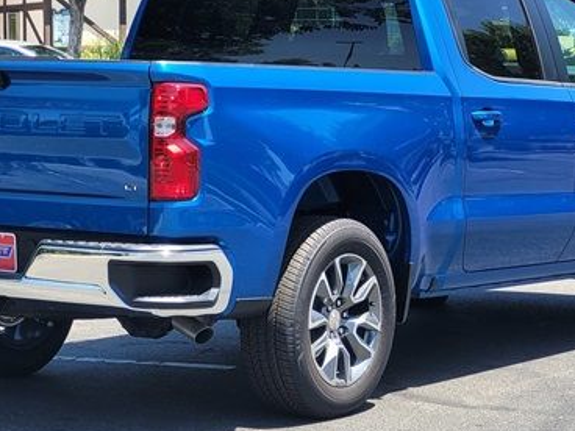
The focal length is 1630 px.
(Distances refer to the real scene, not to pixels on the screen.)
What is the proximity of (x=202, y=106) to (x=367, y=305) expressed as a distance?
4.78ft

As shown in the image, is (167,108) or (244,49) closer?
(167,108)

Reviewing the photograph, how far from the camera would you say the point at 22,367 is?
7.97 m

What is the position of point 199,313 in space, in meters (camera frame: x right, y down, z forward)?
(-0.34, 0.38, 6.29)

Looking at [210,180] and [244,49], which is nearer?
[210,180]

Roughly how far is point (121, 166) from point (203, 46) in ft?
6.74

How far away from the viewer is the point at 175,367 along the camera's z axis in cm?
825

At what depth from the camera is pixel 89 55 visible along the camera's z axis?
117 feet

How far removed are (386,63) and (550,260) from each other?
4.74 feet

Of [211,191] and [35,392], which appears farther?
[35,392]

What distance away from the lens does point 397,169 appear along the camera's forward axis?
23.4ft

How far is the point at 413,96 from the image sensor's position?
724cm

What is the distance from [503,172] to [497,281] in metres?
0.57

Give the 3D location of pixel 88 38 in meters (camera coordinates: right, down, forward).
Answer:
(-5.60, -4.99, 45.61)

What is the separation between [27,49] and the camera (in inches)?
1250

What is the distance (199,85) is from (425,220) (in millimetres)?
1630

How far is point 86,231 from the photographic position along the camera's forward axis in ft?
20.9

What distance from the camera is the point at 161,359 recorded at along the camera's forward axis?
8.47 metres

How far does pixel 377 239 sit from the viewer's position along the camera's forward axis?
718cm

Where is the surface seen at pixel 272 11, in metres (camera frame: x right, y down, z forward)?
(-0.07, -1.00, 7.98)

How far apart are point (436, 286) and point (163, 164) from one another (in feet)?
6.43
